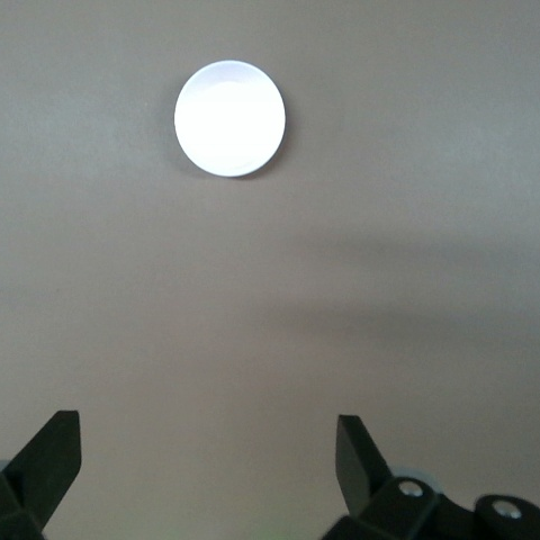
The white bowl located at (228, 107) is located 418 millimetres from the end effector's fingertips.
